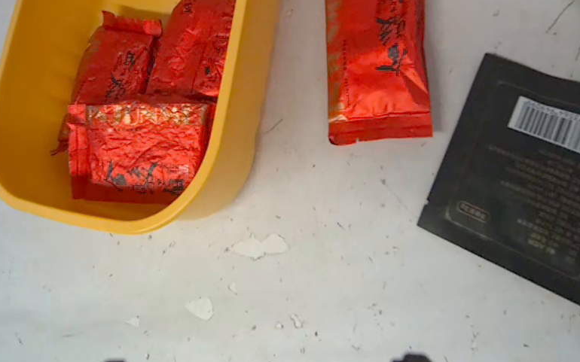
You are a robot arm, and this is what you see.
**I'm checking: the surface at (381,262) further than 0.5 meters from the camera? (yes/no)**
no

